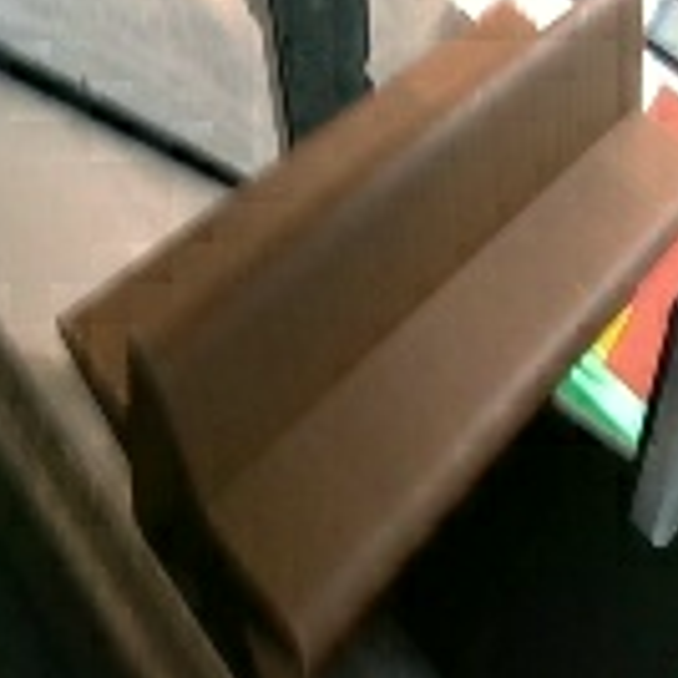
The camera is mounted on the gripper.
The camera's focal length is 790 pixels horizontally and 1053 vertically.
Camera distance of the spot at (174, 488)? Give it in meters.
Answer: 0.109 meters.
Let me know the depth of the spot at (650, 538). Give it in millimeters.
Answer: 131 millimeters.
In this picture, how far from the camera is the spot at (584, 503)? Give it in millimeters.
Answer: 146 millimeters.
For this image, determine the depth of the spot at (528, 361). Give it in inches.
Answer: 4.6 inches.
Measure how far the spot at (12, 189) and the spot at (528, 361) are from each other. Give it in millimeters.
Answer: 177 millimeters.
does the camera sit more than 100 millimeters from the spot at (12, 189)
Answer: Yes.
